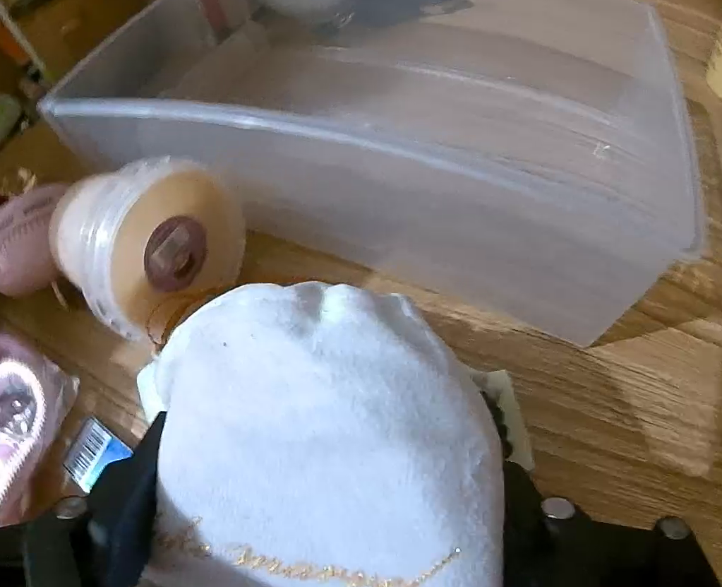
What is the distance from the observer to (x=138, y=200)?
120 millimetres

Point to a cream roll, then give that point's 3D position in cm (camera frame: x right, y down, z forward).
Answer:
(149, 244), at (-6.8, -1.6, 12.9)

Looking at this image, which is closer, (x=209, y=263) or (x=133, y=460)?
(x=133, y=460)

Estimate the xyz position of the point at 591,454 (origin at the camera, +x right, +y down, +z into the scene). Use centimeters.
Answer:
(8.1, 5.4, 12.9)

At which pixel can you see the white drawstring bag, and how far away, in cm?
(332, 463), 7.7 cm

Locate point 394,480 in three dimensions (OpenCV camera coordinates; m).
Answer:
(0.007, 0.034, 0.074)

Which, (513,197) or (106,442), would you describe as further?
(106,442)

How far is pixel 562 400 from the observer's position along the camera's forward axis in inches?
5.52

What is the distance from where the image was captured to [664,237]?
83 mm

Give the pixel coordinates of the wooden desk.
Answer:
(671, 407)

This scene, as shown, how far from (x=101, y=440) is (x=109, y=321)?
0.05 metres

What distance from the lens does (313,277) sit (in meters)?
0.17

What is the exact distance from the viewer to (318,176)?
0.13m

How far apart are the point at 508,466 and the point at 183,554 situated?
0.08 meters

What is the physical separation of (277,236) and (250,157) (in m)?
0.06

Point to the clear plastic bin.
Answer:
(389,152)

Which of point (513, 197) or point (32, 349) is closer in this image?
point (513, 197)

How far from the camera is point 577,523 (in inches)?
2.84

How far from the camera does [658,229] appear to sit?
0.278 ft

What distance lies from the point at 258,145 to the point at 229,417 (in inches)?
3.14

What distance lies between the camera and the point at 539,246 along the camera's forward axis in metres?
0.11
